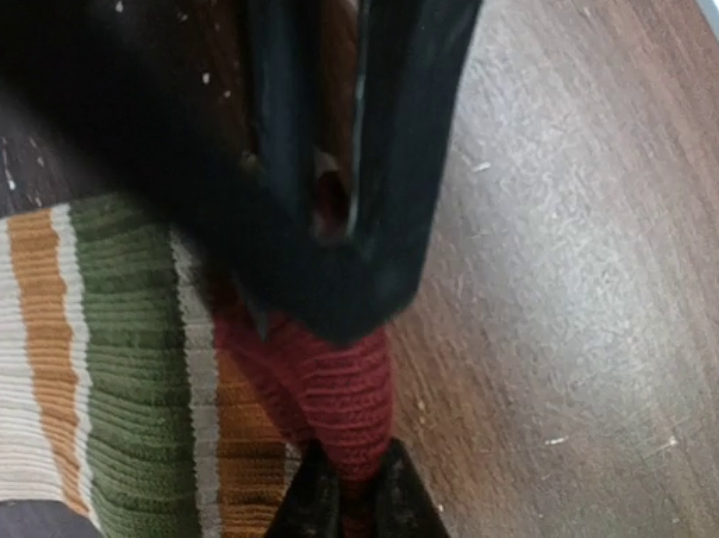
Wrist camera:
Input: Should the TCP slide left or right to align with the sock seen at (62,373)?
Output: The sock seen at (62,373)? left.
Input: What is the depth value of the sock seen at (62,373)?
Output: Its depth is about 9.9 cm.
